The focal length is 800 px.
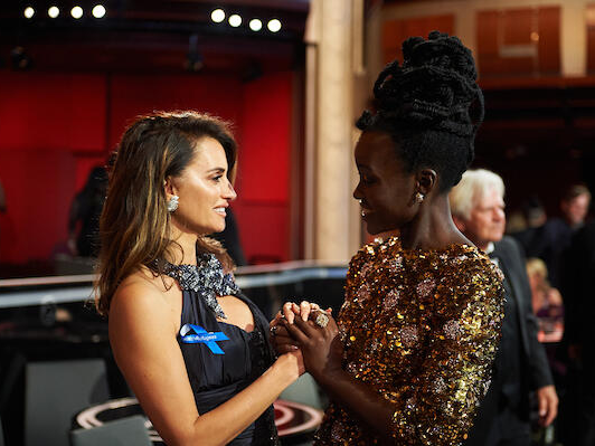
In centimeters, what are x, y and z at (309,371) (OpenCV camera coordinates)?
(2, 28, 151)

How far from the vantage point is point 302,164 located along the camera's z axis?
8578 mm

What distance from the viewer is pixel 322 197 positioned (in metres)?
8.36

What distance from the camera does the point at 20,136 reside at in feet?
32.5

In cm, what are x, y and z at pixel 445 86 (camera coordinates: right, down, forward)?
(25, -23, 137)

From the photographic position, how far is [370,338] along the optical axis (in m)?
1.45

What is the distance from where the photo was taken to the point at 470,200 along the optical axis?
3068 mm

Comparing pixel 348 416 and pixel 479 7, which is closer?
pixel 348 416

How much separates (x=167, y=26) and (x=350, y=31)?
185 cm

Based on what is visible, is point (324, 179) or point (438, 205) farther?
point (324, 179)

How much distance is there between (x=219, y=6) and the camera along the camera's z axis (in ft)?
13.8

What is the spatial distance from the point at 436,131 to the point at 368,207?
0.60 feet

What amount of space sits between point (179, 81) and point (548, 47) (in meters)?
4.41

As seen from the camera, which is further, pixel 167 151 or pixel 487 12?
pixel 487 12

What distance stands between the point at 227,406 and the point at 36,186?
8.97m

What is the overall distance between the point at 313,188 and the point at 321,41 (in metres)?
1.52

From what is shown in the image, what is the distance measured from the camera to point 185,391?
1538 mm

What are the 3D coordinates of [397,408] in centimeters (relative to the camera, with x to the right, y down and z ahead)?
(17, 31, 135)

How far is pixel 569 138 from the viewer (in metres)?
10.7

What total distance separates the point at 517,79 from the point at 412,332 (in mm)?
8313

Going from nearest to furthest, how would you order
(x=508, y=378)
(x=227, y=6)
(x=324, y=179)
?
(x=508, y=378) → (x=227, y=6) → (x=324, y=179)

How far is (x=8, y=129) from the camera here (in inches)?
390

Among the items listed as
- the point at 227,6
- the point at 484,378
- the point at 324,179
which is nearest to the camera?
the point at 484,378
